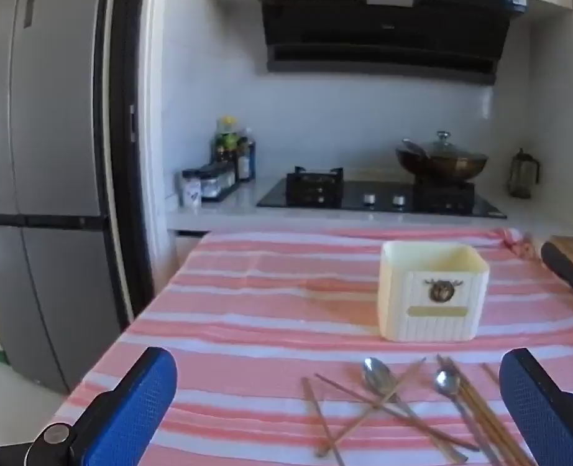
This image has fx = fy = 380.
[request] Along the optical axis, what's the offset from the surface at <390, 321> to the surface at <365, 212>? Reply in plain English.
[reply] The distance from the camera to the surface at <365, 212> exceeds that to the surface at <390, 321> by 50.0 centimeters.
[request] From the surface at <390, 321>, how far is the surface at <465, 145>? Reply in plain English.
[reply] The distance from the surface at <390, 321> to the surface at <465, 145> is 113.6 centimeters.
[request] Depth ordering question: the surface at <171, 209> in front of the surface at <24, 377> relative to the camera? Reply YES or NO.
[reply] YES
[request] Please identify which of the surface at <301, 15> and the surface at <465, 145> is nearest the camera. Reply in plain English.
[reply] Looking at the surface at <301, 15> and the surface at <465, 145>, the camera sits closer to the surface at <301, 15>.
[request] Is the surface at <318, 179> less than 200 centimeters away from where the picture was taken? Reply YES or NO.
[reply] YES
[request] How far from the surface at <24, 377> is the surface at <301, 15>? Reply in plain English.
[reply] Measured point to point, the surface at <301, 15> and the surface at <24, 377> are 193.9 centimeters apart.
